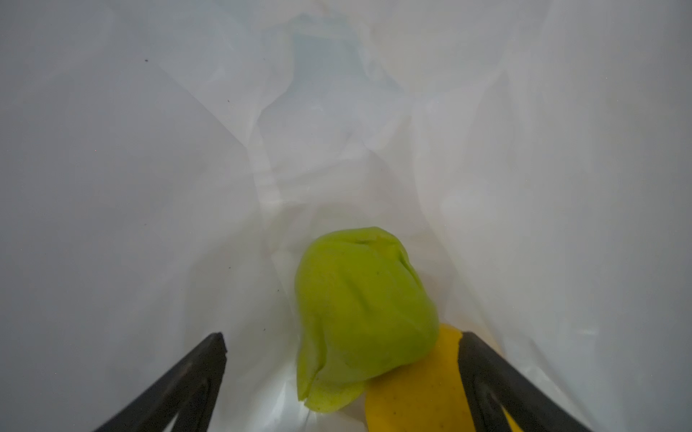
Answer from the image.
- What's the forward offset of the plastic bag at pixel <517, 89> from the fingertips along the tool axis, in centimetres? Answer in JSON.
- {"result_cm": 19.9}
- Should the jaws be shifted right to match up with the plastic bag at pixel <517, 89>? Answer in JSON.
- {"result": true}
